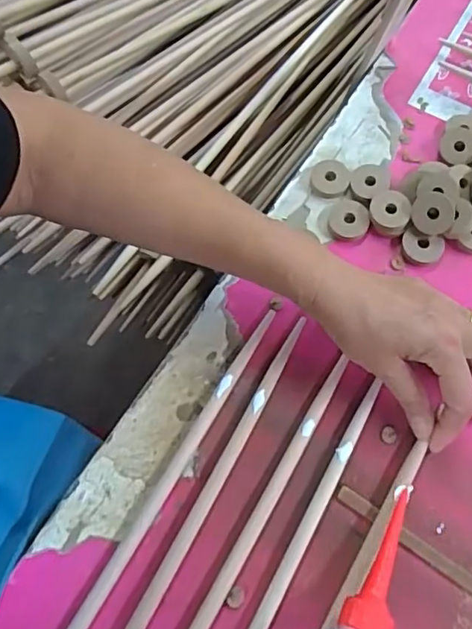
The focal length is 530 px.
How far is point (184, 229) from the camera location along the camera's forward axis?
0.351 m

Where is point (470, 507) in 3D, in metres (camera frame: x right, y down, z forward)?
(0.160, 0.125, 0.376)

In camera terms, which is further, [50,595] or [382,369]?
[50,595]

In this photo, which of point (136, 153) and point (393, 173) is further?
point (393, 173)

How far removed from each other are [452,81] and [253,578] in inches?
17.41

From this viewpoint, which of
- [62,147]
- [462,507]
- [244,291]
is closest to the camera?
[62,147]

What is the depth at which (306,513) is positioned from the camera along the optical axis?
1.269 feet

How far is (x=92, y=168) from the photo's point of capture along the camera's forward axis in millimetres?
339

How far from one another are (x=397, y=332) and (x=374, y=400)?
7.3 cm

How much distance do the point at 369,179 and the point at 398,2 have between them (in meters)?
0.157

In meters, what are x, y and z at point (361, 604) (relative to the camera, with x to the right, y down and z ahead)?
(0.074, 0.154, 0.335)

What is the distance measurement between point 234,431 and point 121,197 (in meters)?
0.178

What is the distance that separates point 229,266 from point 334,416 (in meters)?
0.132

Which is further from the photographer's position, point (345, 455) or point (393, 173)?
point (393, 173)

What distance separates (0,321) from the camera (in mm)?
1127

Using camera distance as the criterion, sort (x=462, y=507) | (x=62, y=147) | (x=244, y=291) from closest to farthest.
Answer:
(x=62, y=147)
(x=462, y=507)
(x=244, y=291)

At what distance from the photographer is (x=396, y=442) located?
389mm

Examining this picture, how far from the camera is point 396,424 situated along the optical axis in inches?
15.44

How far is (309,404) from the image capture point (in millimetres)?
402

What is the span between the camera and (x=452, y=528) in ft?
1.227

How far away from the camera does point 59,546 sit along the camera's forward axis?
40.3 cm

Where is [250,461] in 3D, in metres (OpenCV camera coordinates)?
(0.015, 0.094, 0.404)

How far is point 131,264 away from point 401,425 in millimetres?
295
